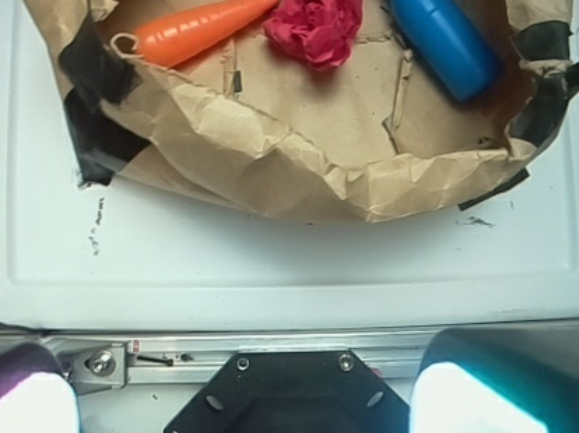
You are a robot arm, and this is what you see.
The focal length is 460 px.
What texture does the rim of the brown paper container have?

Creased and crumpled.

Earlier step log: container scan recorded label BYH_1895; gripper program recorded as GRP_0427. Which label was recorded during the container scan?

BYH_1895

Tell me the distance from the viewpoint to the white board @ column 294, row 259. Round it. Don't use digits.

Thirty-two centimetres.

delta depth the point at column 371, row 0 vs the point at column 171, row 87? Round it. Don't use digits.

Fourteen centimetres.

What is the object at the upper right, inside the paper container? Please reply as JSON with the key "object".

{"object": "blue bottle"}

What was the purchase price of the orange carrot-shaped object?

Cannot be determined from the photo.

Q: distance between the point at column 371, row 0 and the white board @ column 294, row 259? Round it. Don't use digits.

Nineteen centimetres.

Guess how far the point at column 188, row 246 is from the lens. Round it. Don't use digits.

Thirty-one centimetres.

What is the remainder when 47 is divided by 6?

The remainder when 47 is divided by 6 is 5.

